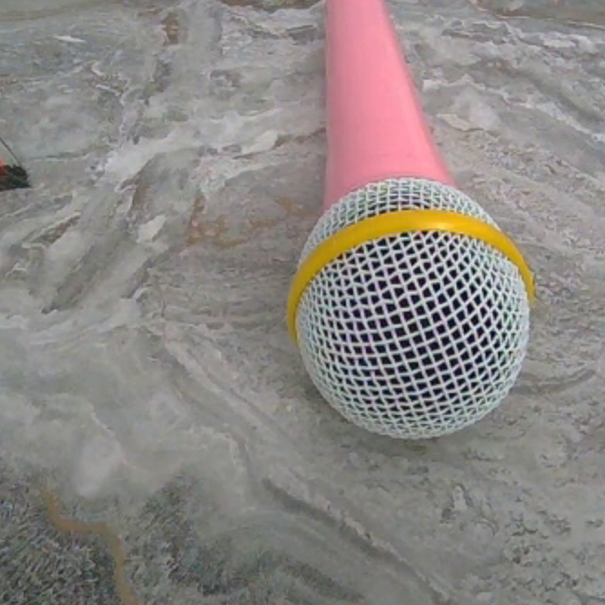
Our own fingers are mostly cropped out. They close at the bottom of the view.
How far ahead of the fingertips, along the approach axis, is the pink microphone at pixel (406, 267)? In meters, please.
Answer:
0.057 m
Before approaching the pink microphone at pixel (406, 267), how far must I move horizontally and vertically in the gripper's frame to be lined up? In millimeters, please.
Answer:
right: 19 mm, then up: 21 mm
